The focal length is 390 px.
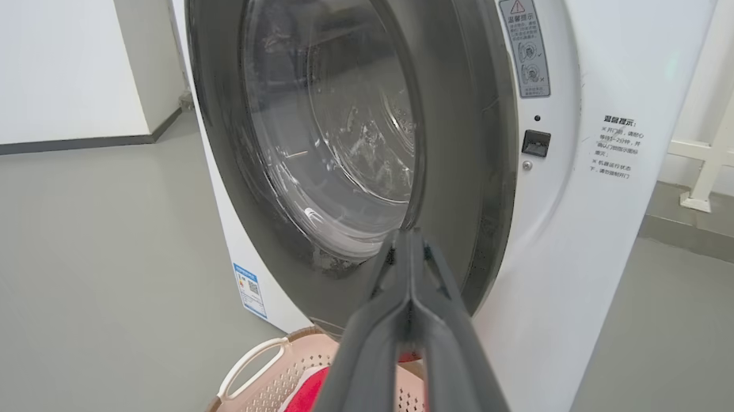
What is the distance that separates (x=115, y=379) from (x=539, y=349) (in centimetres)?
71.3

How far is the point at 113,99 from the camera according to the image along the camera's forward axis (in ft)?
5.545

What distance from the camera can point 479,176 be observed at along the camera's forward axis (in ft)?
0.768

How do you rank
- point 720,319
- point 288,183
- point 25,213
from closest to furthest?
point 288,183, point 720,319, point 25,213

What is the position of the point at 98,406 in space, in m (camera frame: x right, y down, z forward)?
(-0.442, 0.331, 0.654)

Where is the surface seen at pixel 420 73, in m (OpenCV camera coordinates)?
(0.035, -0.088, 0.257)

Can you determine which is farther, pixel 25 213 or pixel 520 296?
pixel 25 213

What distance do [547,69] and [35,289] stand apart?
1151 mm

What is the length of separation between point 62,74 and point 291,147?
1660mm

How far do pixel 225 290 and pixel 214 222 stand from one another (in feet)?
1.063

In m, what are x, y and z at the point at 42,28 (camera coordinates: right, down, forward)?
(-1.269, -0.697, 1.561)

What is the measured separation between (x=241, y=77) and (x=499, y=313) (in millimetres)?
428

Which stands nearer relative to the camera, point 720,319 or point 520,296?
point 520,296

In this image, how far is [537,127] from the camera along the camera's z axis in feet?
1.114

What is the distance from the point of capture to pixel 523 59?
1.064ft

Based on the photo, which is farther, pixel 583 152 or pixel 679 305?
pixel 679 305

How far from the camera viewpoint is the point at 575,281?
354 mm

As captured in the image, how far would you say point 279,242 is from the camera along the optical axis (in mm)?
560

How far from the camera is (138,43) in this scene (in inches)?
65.93

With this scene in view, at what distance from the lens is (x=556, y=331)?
1.275ft

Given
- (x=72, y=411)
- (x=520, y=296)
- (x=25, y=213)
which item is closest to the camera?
(x=520, y=296)

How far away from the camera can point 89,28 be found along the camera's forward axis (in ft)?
5.201

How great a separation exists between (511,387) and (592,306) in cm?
16.6
